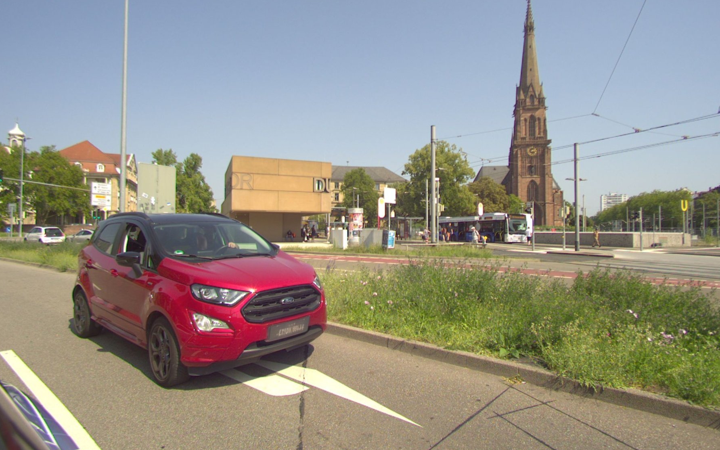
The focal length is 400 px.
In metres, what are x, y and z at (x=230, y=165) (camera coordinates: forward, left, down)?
(36.15, 11.70, -5.25)

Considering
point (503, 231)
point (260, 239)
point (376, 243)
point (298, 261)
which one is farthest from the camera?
point (503, 231)

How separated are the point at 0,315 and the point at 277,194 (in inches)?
1184

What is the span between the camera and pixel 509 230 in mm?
37066

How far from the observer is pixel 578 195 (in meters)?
27.1

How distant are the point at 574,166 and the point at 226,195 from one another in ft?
108

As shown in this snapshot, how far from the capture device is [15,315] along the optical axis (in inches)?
267

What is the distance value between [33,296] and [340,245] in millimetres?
16295

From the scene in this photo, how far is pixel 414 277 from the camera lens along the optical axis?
24.9ft

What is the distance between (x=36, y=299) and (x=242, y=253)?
21.6 feet

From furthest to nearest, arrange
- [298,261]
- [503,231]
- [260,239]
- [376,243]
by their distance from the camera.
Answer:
[503,231]
[376,243]
[260,239]
[298,261]

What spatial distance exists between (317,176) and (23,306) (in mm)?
31049

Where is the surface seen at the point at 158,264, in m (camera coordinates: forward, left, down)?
(3.90, 1.96, 0.37)

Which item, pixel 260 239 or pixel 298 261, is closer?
pixel 298 261

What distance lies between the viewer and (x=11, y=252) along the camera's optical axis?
18079mm

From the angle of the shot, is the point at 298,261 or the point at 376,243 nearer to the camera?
the point at 298,261

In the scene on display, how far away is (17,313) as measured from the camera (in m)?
6.89

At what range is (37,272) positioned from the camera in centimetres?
1361

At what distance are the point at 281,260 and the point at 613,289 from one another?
4849mm

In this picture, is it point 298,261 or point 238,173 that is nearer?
point 298,261

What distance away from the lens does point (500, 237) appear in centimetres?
3839

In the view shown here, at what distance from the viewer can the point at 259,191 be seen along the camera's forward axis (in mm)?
35935

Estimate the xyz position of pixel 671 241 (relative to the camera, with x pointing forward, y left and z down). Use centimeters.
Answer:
(3831, -2953, 148)
